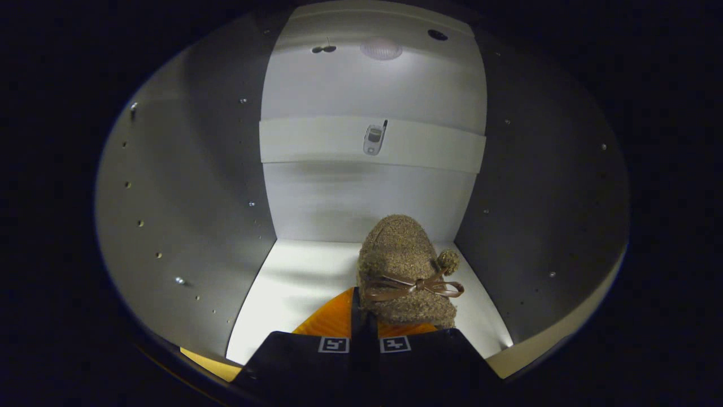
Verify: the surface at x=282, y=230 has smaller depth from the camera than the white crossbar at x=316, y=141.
nope

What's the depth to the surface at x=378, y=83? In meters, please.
About 0.20 m.

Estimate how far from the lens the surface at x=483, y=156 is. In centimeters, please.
I'd estimate 24 cm.

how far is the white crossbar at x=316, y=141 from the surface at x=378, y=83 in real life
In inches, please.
Roughly 5 in.

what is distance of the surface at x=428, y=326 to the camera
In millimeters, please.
Estimated at 77 mm.

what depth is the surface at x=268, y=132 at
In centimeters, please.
Around 22 cm.

